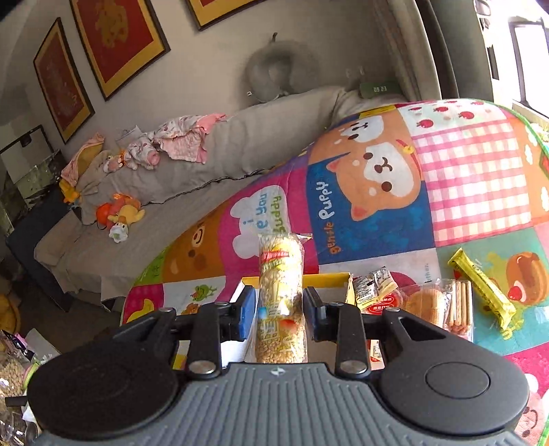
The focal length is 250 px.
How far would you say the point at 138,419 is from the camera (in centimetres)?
3.5

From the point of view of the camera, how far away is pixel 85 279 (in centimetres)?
114.6

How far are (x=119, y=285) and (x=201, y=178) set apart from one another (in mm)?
669

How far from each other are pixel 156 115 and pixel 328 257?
147.1 cm

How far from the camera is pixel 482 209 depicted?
315 millimetres

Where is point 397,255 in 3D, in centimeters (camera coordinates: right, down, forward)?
(19.2, 3.8, 38.2)

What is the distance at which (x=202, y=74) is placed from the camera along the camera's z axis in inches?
45.05

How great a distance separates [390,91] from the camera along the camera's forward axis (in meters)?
0.774

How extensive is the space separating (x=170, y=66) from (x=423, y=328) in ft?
5.228

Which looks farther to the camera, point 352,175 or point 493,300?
point 352,175

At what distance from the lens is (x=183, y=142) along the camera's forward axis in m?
1.166

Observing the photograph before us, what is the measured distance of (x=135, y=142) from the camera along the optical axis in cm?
128.4

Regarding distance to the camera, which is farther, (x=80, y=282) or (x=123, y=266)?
(x=80, y=282)

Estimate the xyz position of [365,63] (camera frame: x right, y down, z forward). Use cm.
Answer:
(38.8, -75.4, 93.1)

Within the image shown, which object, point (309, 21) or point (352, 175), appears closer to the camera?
point (352, 175)

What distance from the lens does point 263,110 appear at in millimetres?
1028

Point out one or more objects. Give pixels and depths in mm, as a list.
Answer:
- yellow cardboard box (329, 279): 315 mm
- mat (474, 192): 318 mm
- yellow bar (482, 286): 261 mm
- puffed-corn snack pack (280, 298): 131 mm
- small sachet pack (376, 285): 337 mm
- biscuit-stick pack (458, 305): 260 mm

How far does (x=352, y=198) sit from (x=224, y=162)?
89.2 cm
